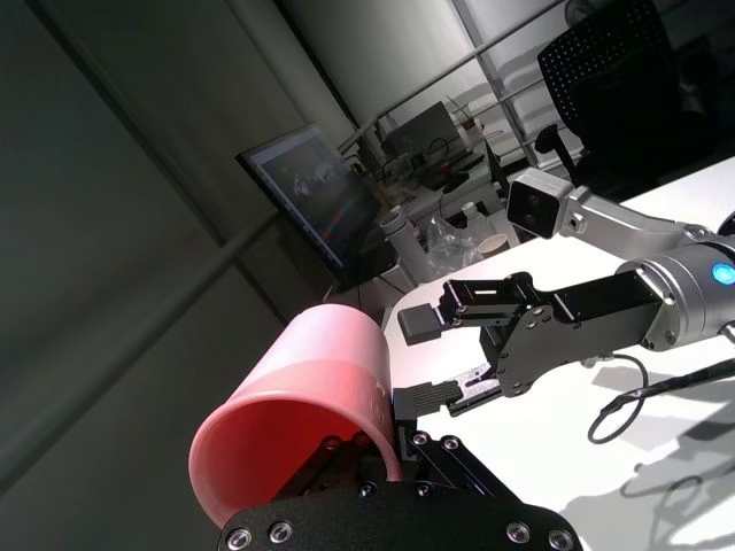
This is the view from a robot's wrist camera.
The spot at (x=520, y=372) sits 265 millimetres from the camera.
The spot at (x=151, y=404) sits 929 millimetres from the camera.
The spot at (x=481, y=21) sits 2643 millimetres from the camera.
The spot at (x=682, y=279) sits 249 millimetres from the camera.
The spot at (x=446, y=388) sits 285 millimetres from the camera.
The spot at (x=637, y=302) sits 249 millimetres from the camera.
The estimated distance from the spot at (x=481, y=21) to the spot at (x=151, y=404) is 2717 millimetres.
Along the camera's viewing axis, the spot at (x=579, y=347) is 261 millimetres out.
